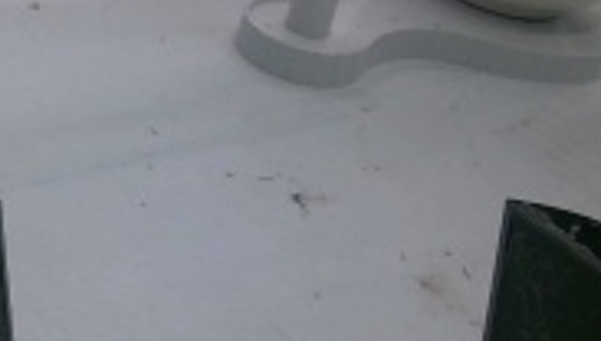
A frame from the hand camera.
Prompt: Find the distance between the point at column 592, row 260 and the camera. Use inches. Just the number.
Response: 3.6

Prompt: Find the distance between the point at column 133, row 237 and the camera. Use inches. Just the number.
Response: 8.2

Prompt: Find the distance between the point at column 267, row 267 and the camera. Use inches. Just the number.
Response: 8.4

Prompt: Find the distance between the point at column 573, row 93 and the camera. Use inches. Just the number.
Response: 14.6

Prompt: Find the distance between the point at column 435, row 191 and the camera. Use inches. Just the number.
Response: 10.7

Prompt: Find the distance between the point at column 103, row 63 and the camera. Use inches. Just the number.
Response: 11.2

